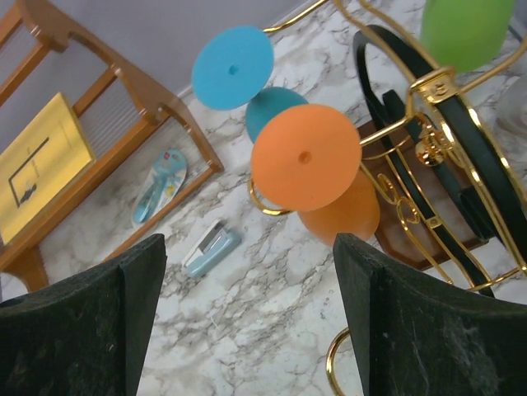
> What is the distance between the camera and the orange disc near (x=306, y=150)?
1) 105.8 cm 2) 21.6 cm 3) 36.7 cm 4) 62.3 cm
2
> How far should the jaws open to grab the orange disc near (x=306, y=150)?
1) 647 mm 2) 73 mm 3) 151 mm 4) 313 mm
2
